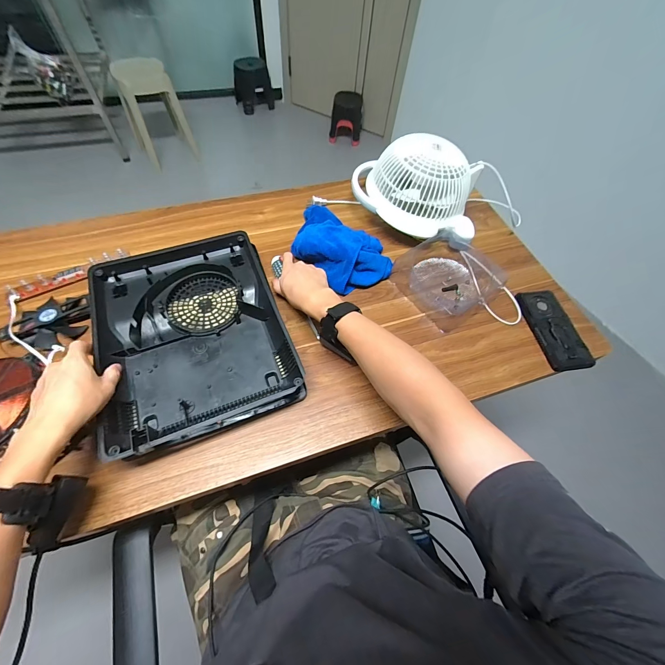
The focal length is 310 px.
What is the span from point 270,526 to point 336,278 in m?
0.45

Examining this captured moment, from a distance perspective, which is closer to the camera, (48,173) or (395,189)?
(395,189)

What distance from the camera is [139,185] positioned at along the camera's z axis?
6.799ft

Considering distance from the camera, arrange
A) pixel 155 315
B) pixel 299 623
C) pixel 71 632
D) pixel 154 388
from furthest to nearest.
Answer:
pixel 71 632, pixel 155 315, pixel 154 388, pixel 299 623

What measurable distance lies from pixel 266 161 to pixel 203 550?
237.1cm

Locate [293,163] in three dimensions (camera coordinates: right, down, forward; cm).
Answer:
(-28.8, -124.8, 232.1)

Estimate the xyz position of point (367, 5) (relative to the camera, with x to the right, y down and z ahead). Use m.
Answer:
(0.229, -2.113, 2.033)

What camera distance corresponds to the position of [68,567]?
0.67m

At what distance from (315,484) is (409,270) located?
1.512 feet

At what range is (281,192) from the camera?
0.78 meters

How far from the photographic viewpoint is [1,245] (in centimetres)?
62.6

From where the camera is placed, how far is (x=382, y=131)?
239.2 centimetres

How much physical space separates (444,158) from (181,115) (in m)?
1.93

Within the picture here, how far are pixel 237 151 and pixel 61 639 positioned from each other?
2.51m

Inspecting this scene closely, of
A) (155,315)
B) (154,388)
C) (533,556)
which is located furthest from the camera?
(533,556)

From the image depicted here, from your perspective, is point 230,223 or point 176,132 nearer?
point 230,223

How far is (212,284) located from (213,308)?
0.05 m

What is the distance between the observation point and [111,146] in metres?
1.94

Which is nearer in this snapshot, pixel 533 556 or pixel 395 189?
pixel 395 189

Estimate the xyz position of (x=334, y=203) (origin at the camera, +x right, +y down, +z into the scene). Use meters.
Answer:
(0.005, -0.302, 0.738)

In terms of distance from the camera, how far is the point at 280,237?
26.68 inches

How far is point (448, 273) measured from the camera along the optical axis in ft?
2.21

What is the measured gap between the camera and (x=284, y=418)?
480mm
